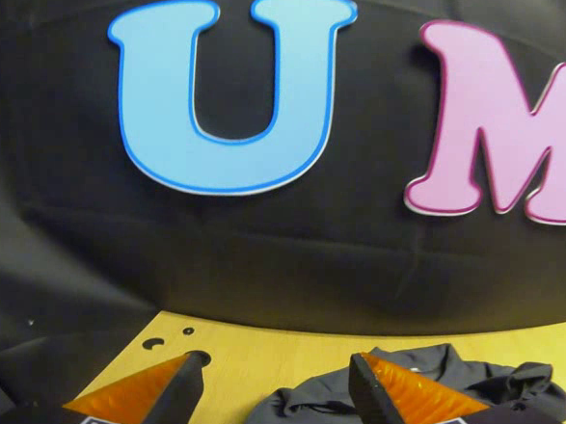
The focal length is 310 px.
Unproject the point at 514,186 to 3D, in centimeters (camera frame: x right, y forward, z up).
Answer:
(33.2, 35.2, 4.5)

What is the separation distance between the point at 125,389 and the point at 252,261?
14.67 inches

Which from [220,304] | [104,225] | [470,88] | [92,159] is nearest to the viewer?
[470,88]

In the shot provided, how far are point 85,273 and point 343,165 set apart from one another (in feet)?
1.781

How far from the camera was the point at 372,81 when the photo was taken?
1.095 ft

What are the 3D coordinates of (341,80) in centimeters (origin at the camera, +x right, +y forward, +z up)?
(7.1, 33.8, 18.1)

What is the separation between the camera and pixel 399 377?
0.107 metres

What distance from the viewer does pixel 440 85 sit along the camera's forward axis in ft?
1.056

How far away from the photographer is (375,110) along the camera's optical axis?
0.348m

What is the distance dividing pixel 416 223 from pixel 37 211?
667mm

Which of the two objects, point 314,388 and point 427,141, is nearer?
point 427,141

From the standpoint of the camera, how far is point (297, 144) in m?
0.371

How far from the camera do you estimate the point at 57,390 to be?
0.465 meters

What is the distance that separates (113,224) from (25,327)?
1.253 feet

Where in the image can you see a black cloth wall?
(67, 273)

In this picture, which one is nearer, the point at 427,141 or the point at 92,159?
the point at 427,141

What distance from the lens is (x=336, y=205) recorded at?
0.404 metres

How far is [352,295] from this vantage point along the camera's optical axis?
479 mm
